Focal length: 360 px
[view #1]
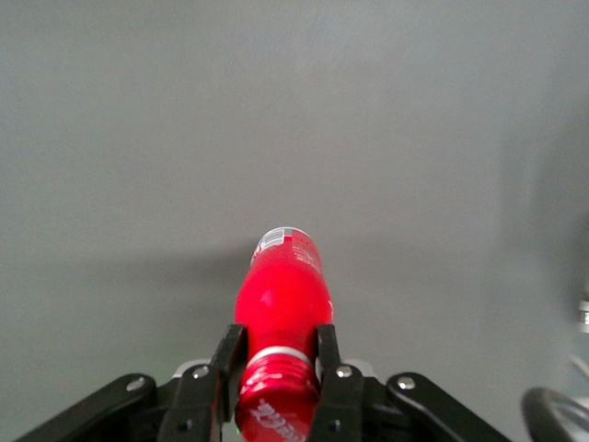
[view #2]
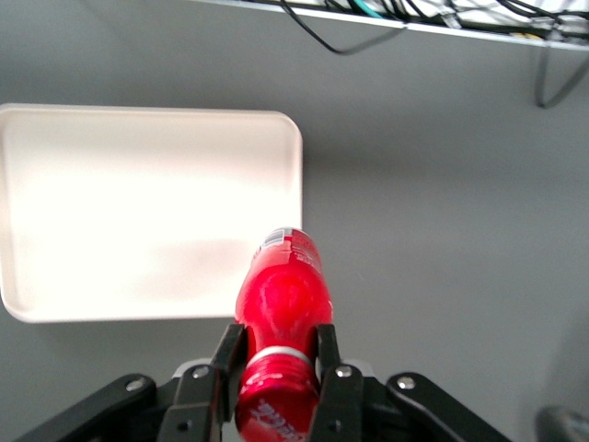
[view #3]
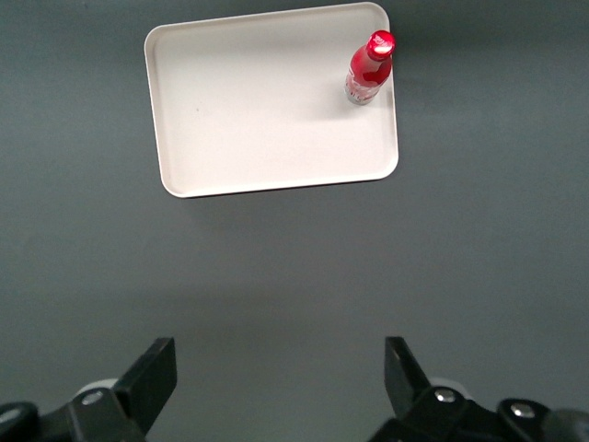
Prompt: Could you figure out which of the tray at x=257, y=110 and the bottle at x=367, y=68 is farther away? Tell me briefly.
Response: The tray.

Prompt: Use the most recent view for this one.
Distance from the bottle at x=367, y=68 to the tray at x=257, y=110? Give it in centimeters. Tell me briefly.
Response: Around 18.7cm.

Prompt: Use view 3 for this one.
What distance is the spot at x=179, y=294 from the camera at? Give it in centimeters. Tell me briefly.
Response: It's about 56.3cm away.

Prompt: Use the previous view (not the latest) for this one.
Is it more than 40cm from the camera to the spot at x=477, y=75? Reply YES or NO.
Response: YES

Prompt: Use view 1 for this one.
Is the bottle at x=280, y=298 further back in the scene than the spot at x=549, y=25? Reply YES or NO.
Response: NO

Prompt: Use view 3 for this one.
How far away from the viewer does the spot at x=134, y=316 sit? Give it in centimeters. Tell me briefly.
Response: Around 56.7cm.

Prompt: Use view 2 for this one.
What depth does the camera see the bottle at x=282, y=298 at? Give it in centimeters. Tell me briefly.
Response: Its depth is about 14.5cm.

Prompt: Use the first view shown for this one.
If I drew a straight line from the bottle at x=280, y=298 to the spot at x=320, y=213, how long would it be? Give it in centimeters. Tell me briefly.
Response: Close to 20.7cm.

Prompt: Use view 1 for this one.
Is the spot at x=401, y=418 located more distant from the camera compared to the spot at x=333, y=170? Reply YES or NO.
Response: NO

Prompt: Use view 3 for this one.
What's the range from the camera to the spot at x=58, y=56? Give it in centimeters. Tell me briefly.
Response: Estimated at 52.6cm.

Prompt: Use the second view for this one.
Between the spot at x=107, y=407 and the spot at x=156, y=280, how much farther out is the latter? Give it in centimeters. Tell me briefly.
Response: By about 35.8cm.

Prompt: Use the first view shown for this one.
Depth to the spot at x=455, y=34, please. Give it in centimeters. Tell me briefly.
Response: Close to 31.3cm.

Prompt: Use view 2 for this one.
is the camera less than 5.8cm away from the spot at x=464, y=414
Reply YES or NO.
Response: NO

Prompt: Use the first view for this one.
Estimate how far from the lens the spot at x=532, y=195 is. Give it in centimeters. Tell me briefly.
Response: About 35.6cm from the camera.

